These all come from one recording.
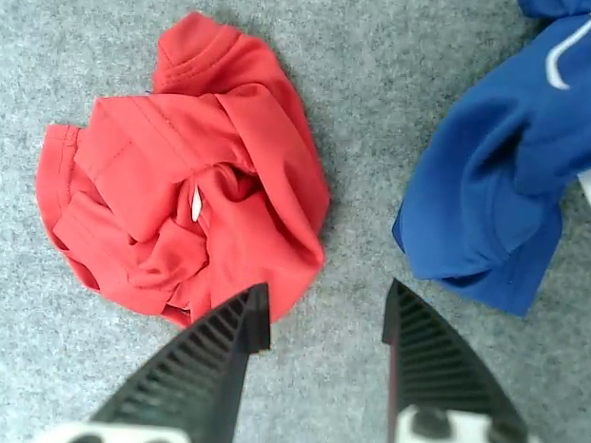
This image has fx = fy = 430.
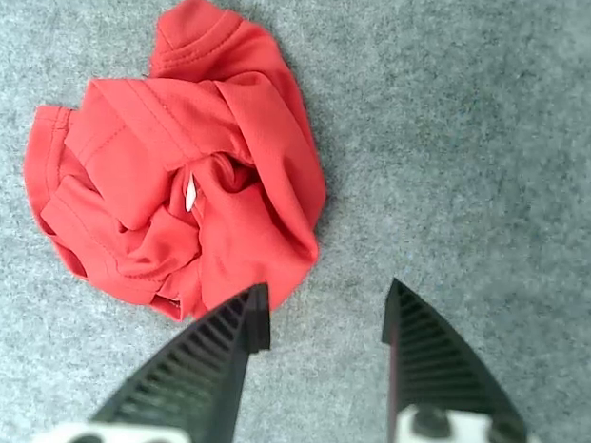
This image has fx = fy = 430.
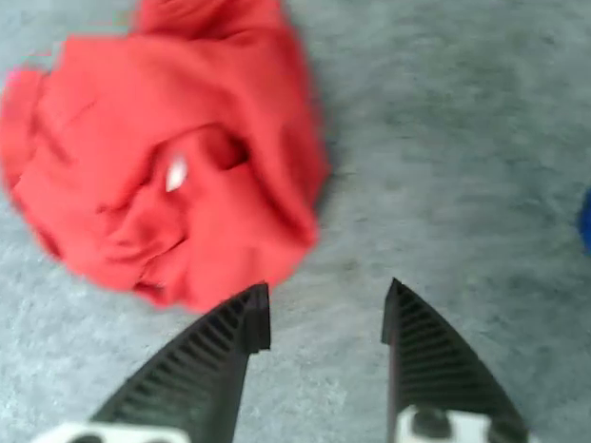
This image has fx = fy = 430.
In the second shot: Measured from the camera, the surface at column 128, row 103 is 17.7 centimeters away.
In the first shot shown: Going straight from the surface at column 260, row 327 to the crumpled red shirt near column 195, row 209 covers 9.3 centimeters.
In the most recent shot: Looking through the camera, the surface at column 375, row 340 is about 24.4 centimeters away.
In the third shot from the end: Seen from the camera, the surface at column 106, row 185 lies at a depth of 21.7 centimeters.
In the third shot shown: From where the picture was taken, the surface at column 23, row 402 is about 26.0 centimeters away.
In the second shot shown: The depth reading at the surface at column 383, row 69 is 23.6 centimeters.
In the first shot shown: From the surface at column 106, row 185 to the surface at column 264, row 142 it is 8.8 centimeters.
